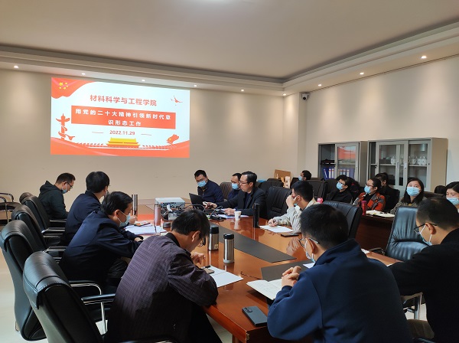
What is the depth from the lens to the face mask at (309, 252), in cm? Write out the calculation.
Opposite edges: (307, 238), (312, 262)
Actual span across the view ~ 11.0 cm
Apparent span = sqrt((312 - 307)**2 + (262 - 238)**2) = 25 px
Focal length ~ 330 px
Distance = focal length * actual span / apparent span = 330 * 11.0 / 25 = 145.2 cm
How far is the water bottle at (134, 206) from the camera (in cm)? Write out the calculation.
Opposite edges: (134, 194), (134, 215)
Actual span across the view ~ 27.7 cm
Apparent span = 215 - 194 = 21 px
Distance = focal length * actual span / apparent span = 330 * 27.7 / 21 = 435.3 cm
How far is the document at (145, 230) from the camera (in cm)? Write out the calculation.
Opposite edges: (126, 230), (163, 228)
Actual span across the view ~ 35.2 cm
Apparent span = sqrt((163 - 126)**2 + (230 - 228)**2) = 37 px
Distance = focal length * actual span / apparent span = 330 * 35.2 / 37 = 313.9 cm
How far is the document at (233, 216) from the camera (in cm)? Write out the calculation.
Opposite edges: (217, 215), (249, 216)
Actual span across the view ~ 37.7 cm
Apparent span = sqrt((249 - 217)**2 + (216 - 215)**2) = 32 px
Distance = focal length * actual span / apparent span = 330 * 37.7 / 32 = 388.8 cm
